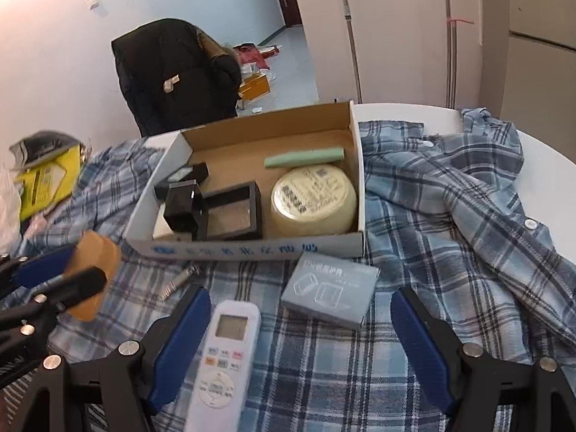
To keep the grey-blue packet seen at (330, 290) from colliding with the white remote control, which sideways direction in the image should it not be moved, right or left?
left
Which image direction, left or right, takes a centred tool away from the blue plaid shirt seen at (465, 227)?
left
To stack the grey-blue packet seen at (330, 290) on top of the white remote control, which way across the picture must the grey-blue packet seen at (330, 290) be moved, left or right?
left
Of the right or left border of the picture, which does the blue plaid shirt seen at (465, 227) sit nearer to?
right
